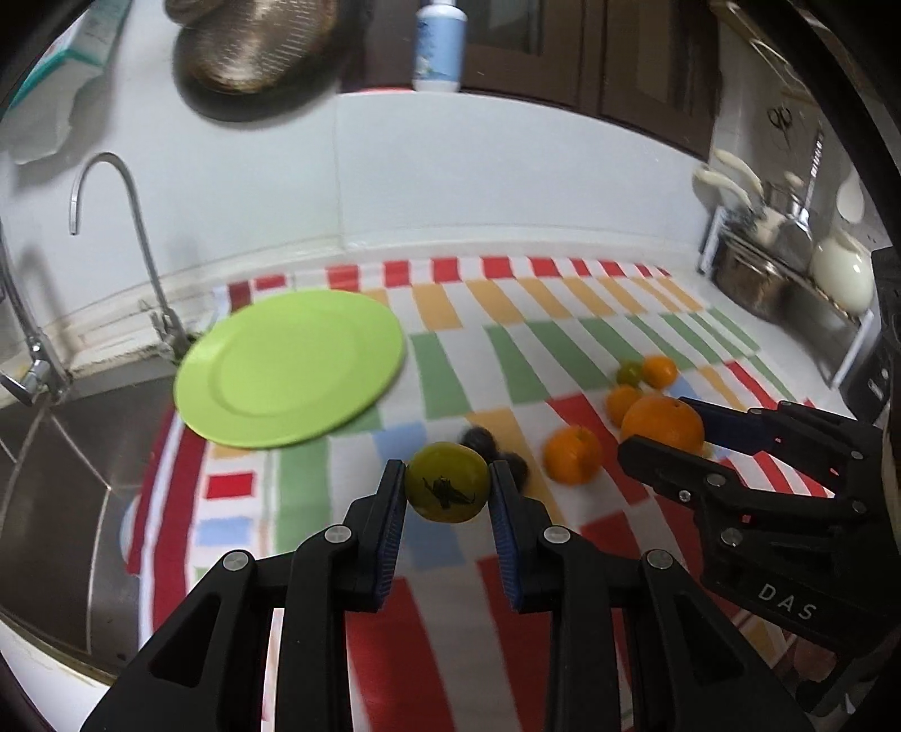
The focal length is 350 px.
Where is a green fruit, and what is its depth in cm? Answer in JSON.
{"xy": [445, 483], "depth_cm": 10.4}
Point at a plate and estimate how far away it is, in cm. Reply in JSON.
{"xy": [295, 364], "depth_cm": 29.3}
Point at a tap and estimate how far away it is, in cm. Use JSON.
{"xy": [167, 324], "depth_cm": 29.6}
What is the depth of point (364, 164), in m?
0.347
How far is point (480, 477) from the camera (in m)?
0.106
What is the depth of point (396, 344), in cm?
29.5
